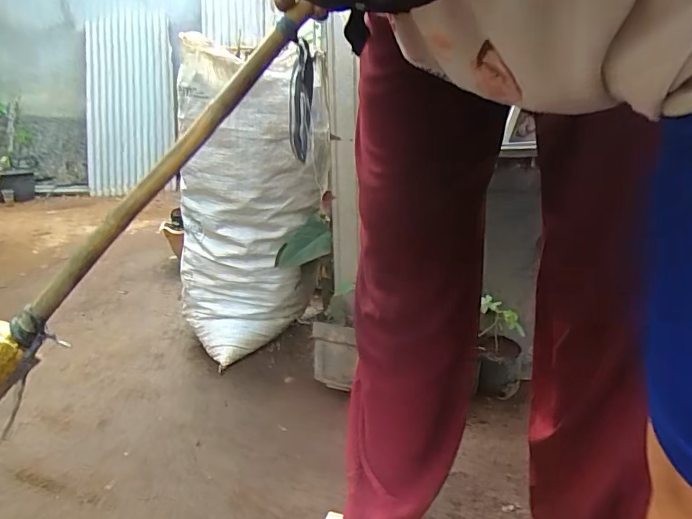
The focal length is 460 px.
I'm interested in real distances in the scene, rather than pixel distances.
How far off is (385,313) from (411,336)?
39 millimetres

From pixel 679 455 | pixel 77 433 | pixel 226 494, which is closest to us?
pixel 679 455

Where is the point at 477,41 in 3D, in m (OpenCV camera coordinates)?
(0.072, -0.120, 0.254)

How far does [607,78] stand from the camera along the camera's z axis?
0.201m

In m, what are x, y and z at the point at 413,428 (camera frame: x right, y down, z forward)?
(0.076, 0.192, 0.523)

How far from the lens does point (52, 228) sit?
2.425 metres

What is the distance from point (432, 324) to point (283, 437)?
0.498 m

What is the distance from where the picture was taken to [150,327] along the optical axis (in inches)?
51.23

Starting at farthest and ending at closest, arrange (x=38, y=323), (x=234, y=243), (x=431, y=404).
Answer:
(x=234, y=243), (x=431, y=404), (x=38, y=323)

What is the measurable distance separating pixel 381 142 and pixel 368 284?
0.164 metres

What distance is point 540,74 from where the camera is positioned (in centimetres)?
22.9

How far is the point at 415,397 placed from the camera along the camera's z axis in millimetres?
526

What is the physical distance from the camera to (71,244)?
7.759 feet

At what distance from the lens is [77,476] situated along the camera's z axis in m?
0.755

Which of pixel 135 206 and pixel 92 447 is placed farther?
pixel 92 447

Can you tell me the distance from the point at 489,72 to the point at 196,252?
953mm

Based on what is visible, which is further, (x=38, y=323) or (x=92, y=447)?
(x=92, y=447)

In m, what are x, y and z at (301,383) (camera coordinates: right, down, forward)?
(-0.104, 0.285, 1.047)

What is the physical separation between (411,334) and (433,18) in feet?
1.128

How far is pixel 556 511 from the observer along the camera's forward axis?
1.523 ft

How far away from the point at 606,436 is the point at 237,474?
605 millimetres

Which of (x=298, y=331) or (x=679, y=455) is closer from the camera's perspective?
(x=679, y=455)

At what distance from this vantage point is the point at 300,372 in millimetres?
1086
